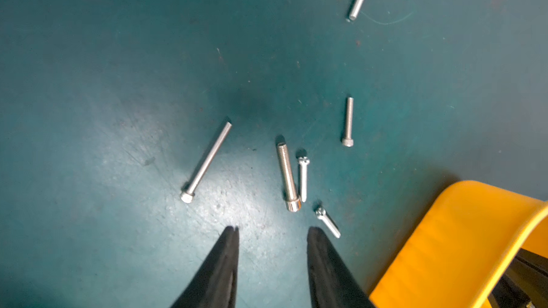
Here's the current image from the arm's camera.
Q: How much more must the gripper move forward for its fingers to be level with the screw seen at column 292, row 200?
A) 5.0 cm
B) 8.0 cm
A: A) 5.0 cm
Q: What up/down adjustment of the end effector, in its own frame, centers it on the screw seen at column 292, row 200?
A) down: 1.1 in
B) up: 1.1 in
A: A) down: 1.1 in
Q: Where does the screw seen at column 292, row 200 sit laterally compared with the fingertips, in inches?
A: Right: 0.5 in
